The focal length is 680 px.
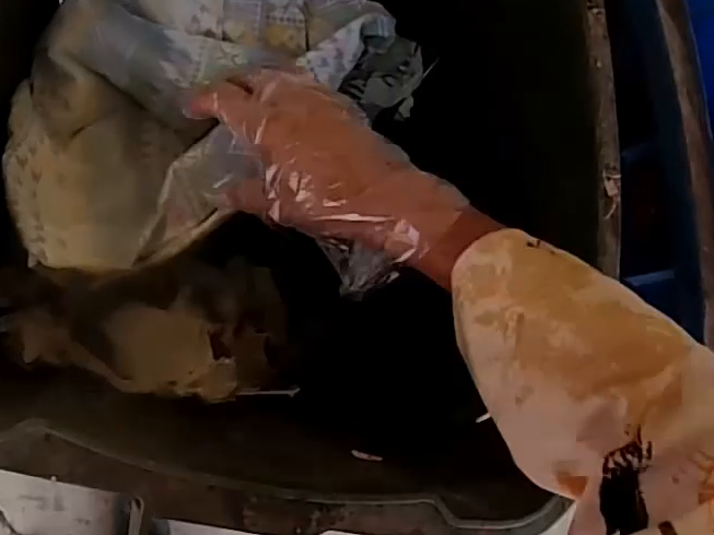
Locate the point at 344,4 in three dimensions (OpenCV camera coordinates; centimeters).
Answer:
(0.4, -31.2, 76.4)

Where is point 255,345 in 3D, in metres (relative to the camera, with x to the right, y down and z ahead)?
(-0.144, 0.110, 0.942)

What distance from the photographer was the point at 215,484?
1.222ft

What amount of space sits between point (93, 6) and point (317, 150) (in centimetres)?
44.0

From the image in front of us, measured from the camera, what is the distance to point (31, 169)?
612 mm

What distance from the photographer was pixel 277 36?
73.3 cm

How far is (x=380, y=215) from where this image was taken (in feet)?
1.204

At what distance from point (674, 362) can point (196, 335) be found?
2.032 feet

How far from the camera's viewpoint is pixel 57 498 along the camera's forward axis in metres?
1.225

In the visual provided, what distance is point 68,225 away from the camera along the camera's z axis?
0.604m

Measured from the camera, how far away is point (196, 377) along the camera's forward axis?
0.770m

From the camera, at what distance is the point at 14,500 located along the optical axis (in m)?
1.201

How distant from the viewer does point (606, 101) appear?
0.567 meters

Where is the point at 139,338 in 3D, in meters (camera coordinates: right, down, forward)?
(-0.253, 0.081, 0.752)
